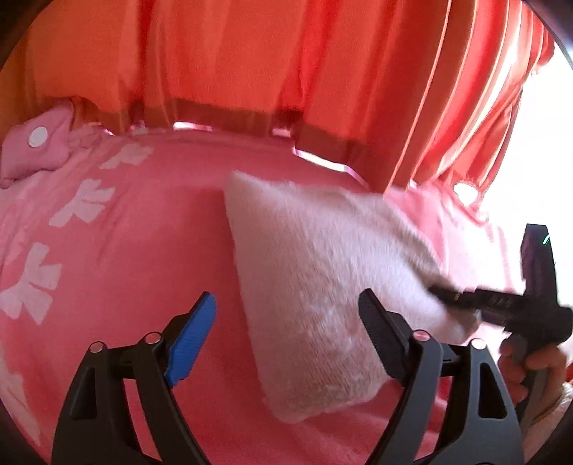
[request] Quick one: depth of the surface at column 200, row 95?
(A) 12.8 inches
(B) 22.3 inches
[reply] A
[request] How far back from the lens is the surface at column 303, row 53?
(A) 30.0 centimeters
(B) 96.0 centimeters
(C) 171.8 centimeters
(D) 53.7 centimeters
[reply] A
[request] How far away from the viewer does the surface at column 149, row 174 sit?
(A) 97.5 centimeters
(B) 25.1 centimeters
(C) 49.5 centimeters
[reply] B
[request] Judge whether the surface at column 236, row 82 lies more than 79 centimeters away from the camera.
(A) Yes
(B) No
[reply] B
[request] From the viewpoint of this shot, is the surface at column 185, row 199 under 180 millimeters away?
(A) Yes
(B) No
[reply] B
